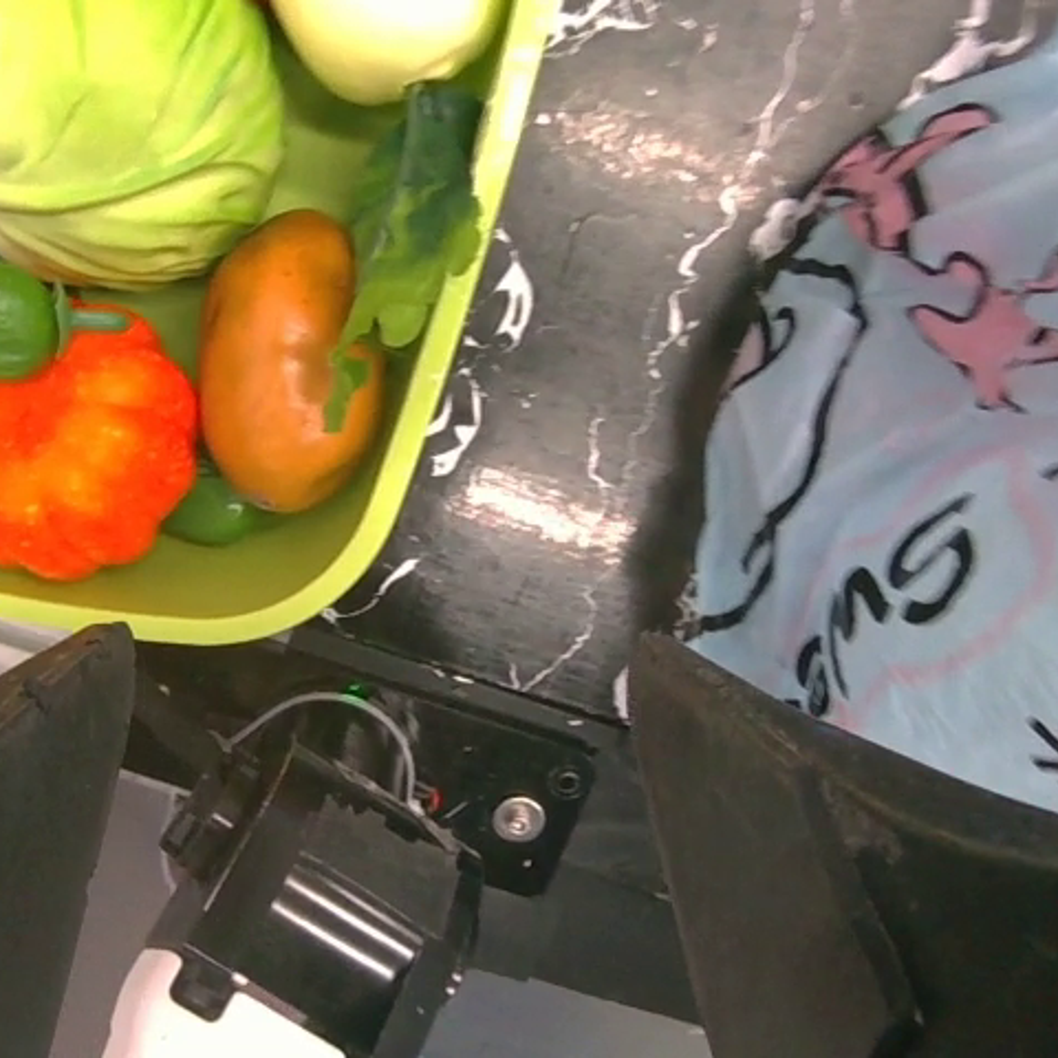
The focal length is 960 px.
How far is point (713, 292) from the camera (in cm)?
31.9
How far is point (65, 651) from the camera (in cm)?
13.1
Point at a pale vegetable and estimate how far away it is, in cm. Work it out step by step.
Location: (378, 45)
Edges: (298, 52), (481, 52)
Span in the image = 481 - 298 = 183 px
Physical span ≈ 4.8 cm
Distance from the camera = focal length · physical span / span in the image = 960 · 4.8 / 183 = 25.2 cm
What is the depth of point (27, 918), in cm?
10.8
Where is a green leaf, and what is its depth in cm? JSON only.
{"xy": [417, 236], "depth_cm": 24.5}
